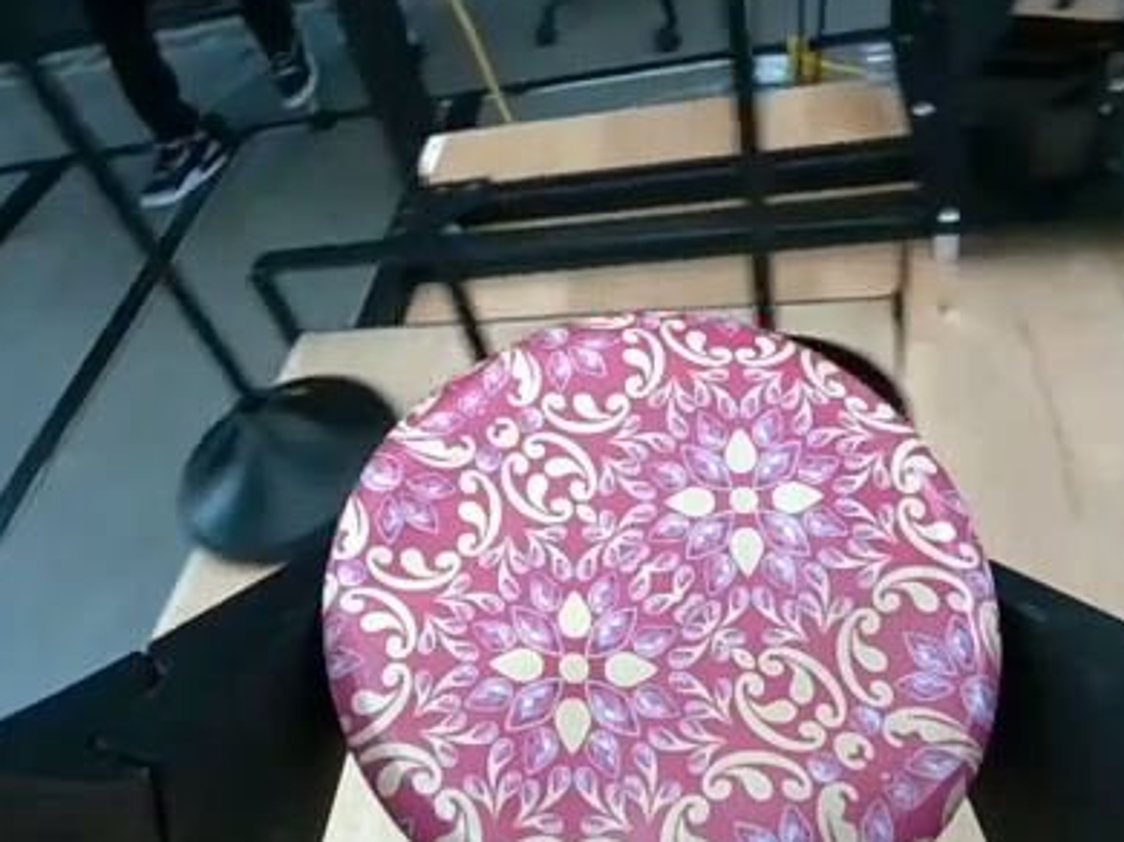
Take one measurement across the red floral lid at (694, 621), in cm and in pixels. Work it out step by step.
Physical size ≈ 6.1 cm
Edges: (324, 621), (995, 621)
Apparent size = 995 - 324 = 671 px
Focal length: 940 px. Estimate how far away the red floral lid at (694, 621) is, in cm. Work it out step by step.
Distance from the camera = focal length * physical size / apparent size = 940 * 6.1 / 671 = 8.5 cm
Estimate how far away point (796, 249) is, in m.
0.528
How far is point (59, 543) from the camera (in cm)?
174.0
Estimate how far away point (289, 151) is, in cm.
260.8
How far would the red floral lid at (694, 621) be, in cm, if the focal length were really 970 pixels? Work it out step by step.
Distance from the camera = focal length * physical size / apparent size = 970 * 6.1 / 671 = 8.8 cm
